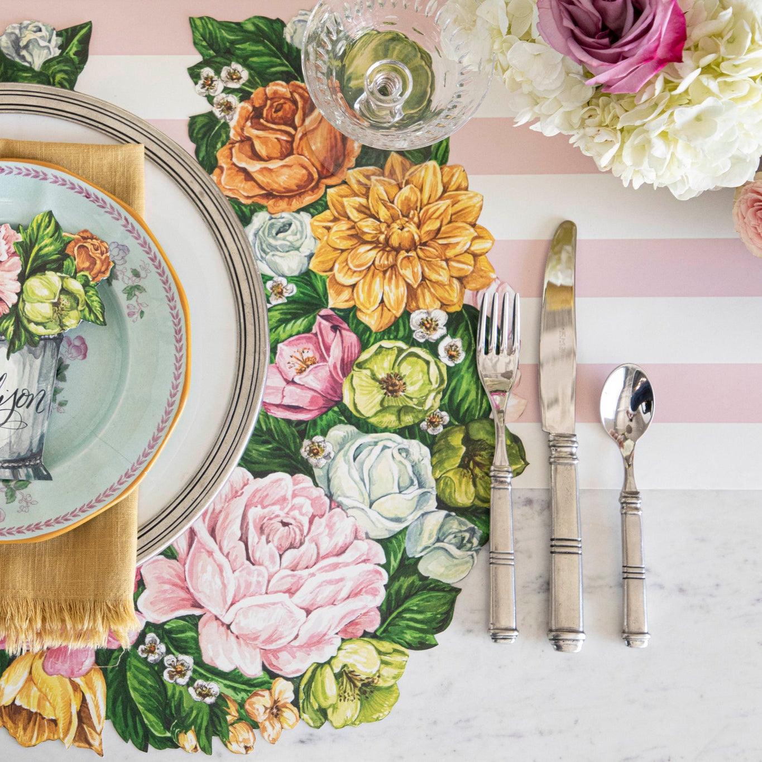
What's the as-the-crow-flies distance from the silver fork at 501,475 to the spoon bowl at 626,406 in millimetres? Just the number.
83
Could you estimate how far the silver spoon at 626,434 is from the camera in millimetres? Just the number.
511
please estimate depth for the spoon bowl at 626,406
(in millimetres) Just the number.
511
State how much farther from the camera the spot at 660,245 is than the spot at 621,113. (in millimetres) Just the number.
103
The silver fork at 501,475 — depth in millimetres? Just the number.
501
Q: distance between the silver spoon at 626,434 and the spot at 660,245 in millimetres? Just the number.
114
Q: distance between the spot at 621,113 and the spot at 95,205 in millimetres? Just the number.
280
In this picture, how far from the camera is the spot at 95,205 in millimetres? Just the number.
488
